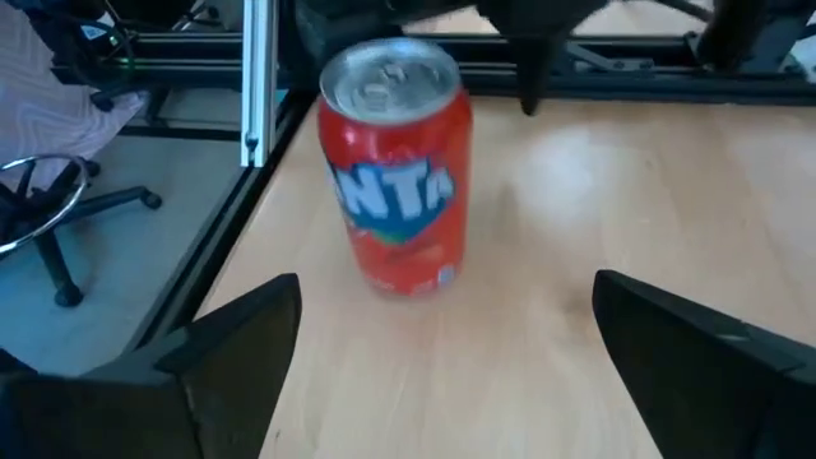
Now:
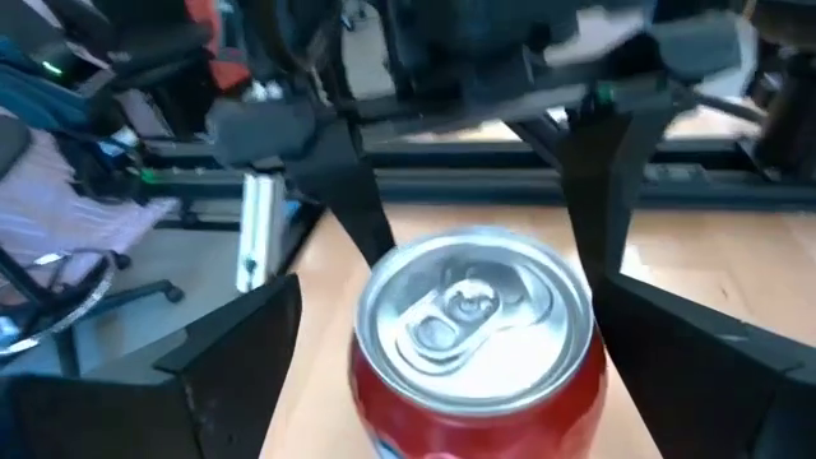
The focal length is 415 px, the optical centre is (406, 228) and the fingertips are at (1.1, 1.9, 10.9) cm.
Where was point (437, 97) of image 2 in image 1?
out of view
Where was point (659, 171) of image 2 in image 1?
[615, 64]
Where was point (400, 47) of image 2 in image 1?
out of view
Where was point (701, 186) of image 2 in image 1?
[645, 75]
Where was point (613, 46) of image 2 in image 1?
out of view
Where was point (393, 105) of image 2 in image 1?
out of view
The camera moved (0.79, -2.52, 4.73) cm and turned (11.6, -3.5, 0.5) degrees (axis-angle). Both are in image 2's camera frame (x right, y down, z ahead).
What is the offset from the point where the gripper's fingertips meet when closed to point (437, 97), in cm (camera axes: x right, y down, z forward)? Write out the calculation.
Same point in image 1: out of view, so can't triangulate
Depth: about 14.7 cm
Right of the camera = (x - centre x) * depth / focal length = (437 - 406) * 14.7 / 415 = 1.1 cm
Down from the camera = (y - centre y) * depth / focal length = (97 - 228) * 14.7 / 415 = -4.6 cm
From the fingertips = (right, down, depth) - fingertips = (1.1, -4.6, 14.7) - (1.1, 1.9, 10.9) = (0.0, -6.5, 3.8) cm
Between the fingers? no
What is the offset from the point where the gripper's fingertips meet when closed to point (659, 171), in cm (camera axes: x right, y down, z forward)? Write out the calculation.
Same point in image 1: (615, 64)
Lens distortion: small
With the camera's turn undone = (615, 64) rotated by (-11.6, 3.5, -0.5) degrees = (634, 150)
Shift in x = 634 - 659 = -25 px
Pixels from centre = 634 - 406 = 228 px
Depth = (focal length * move right - pixels from centre * move ahead) / shift = (415 * 0.79 - 228 * 4.73) / (-25) = (327.85 - 1078.44) / (-25) = -750.59 / (-25) = 30.0 cm
Right of the camera: about 18.5 cm
Down from the camera: about -4.2 cm
From the fingertips = (right, down, depth) - fingertips = (18.5, -4.2, 30.0) - (1.1, 1.9, 10.9) = (17.4, -6.1, 19.1) cm
Between the fingers? no
